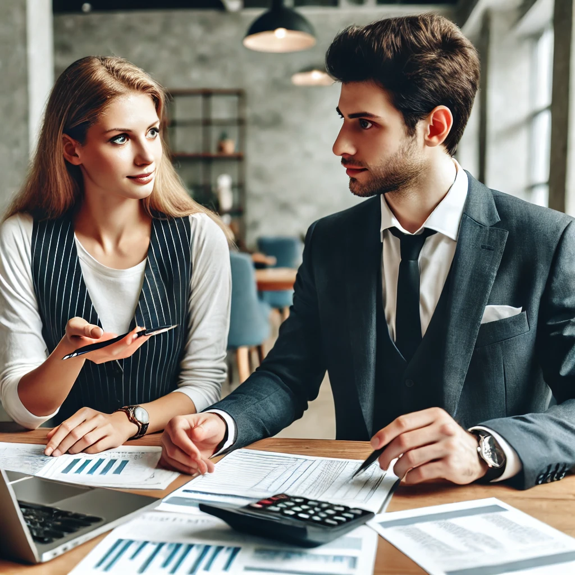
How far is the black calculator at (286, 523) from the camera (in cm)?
74.5
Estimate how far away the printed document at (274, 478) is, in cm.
93.8
